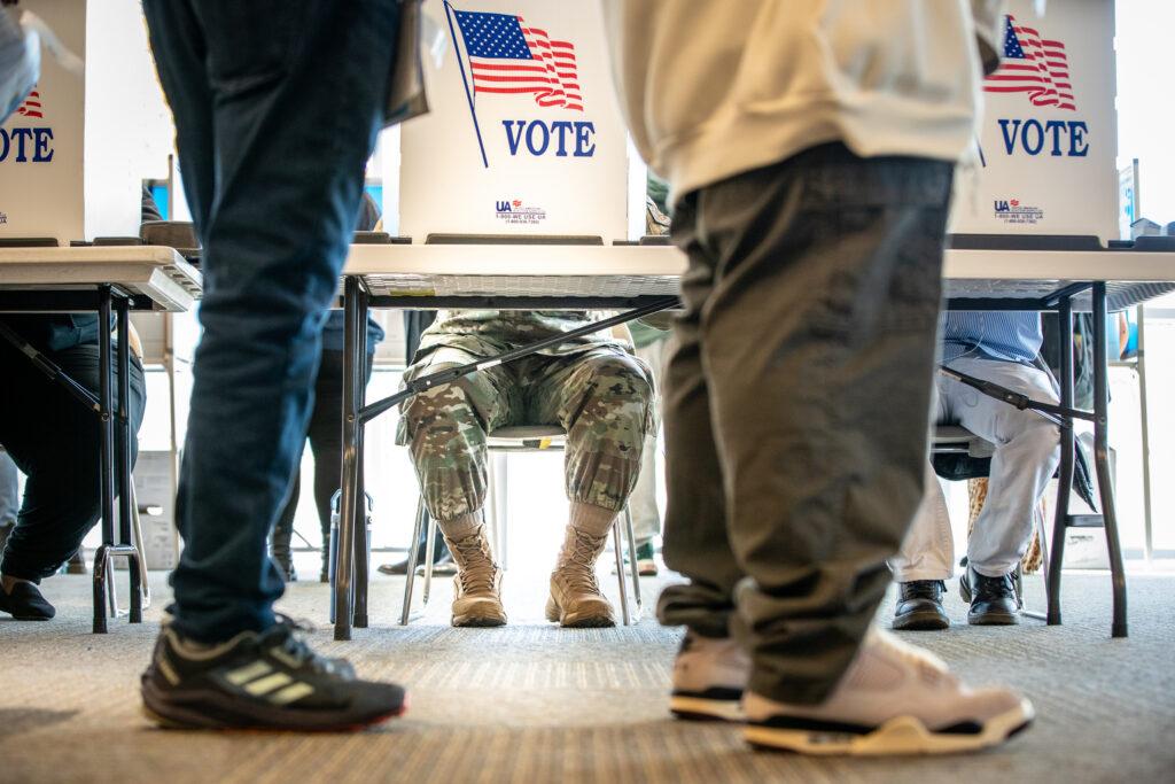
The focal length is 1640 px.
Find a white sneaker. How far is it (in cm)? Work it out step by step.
Location: (891, 708)
Opposite edges: (747, 716), (1029, 704)
Size in the image = sqrt((1029 - 747)^2 + (716 - 704)^2) = 282 px
Real size: about 31.2 cm
Depth = focal length * real size / size in the image = 1640 * 31.2 / 282 = 181.4 cm
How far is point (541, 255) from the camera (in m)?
2.77
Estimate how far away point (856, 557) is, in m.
1.79
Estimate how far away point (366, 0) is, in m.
2.00
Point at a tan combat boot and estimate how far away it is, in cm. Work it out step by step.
Location: (578, 583)
Opposite edges: (578, 529), (580, 627)
Size in the image = sqrt((580 - 578)^2 + (627 - 529)^2) = 98 px
Real size: about 18.7 cm
Depth = focal length * real size / size in the image = 1640 * 18.7 / 98 = 312.9 cm
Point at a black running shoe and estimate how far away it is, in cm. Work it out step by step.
Location: (261, 687)
Opposite edges: (144, 675), (406, 698)
Size in the image = sqrt((406 - 144)^2 + (698 - 675)^2) = 263 px
Real size: about 31.0 cm
Depth = focal length * real size / size in the image = 1640 * 31.0 / 263 = 193.3 cm
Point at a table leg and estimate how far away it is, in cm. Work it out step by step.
Location: (348, 464)
Opposite edges: (344, 637), (351, 278)
Size in the image = sqrt((351 - 344)^2 + (637 - 278)^2) = 359 px
Real size: about 63.4 cm
Depth = focal length * real size / size in the image = 1640 * 63.4 / 359 = 289.6 cm
